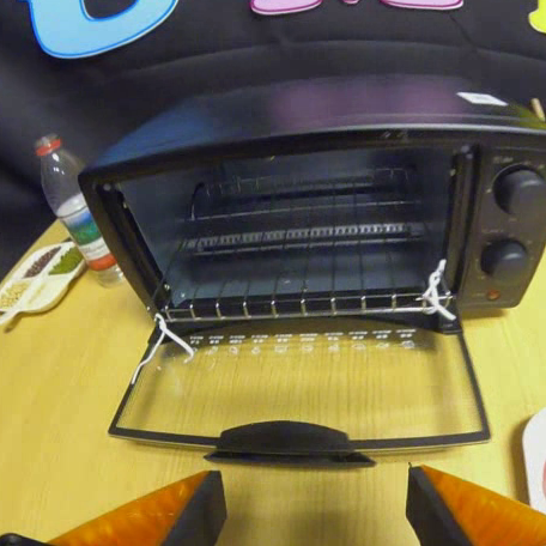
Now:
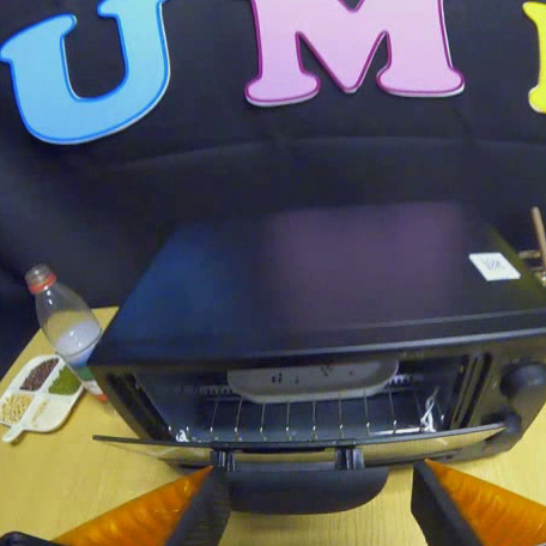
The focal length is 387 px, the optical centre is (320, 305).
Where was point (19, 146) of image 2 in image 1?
[33, 66]
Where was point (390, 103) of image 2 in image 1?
[391, 14]
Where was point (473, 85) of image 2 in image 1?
[472, 3]
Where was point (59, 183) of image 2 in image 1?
[71, 94]
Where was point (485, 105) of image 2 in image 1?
[487, 24]
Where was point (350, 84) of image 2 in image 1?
out of view
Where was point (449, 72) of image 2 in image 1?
out of view
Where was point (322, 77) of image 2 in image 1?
out of view
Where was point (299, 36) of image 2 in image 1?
out of view
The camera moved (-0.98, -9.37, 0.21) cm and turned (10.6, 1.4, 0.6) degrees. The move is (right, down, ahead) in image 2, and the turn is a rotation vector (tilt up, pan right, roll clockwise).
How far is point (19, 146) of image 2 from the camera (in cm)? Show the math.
Same point in image 1: (33, 66)
Lens distortion: too large to triangulate
Estimated depth ≈ 51.6 cm
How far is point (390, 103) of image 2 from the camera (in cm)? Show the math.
Same point in image 1: (391, 14)
Lens distortion: too large to triangulate
Estimated depth ≈ 56.4 cm
